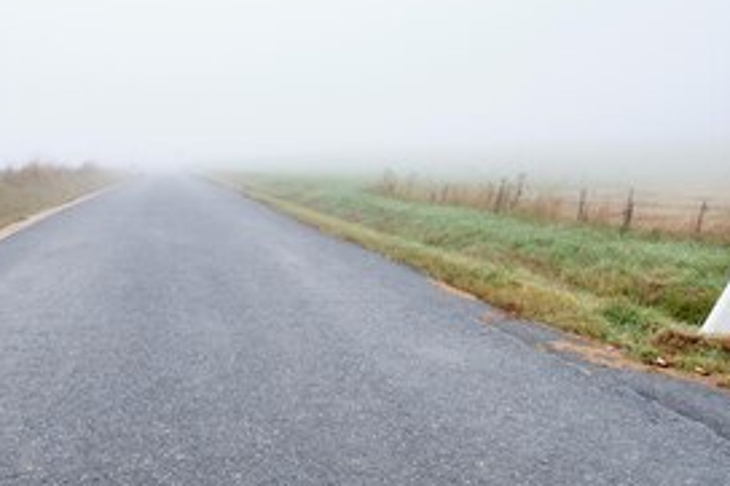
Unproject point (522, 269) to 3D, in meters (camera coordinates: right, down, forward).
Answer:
(2.26, 0.43, 11.55)

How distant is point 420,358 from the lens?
548cm

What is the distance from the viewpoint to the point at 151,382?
4349mm

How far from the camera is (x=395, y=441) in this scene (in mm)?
3769

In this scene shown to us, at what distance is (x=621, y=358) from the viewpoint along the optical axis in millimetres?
6028

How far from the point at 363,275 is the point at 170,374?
5.05 m

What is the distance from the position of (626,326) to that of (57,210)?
58.0ft

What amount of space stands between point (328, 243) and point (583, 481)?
391 inches

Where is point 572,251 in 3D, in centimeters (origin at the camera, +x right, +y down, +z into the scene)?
(332, 15, 1281)

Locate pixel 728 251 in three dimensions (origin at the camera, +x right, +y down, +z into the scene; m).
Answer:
(5.68, 0.15, 12.91)

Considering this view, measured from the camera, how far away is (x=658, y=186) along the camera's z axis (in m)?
46.1

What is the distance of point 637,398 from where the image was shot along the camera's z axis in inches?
195

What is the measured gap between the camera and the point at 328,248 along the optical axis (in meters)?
12.3

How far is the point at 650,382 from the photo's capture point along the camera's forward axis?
17.6 ft

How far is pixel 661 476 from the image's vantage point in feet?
12.2

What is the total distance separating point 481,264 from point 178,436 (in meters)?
8.23
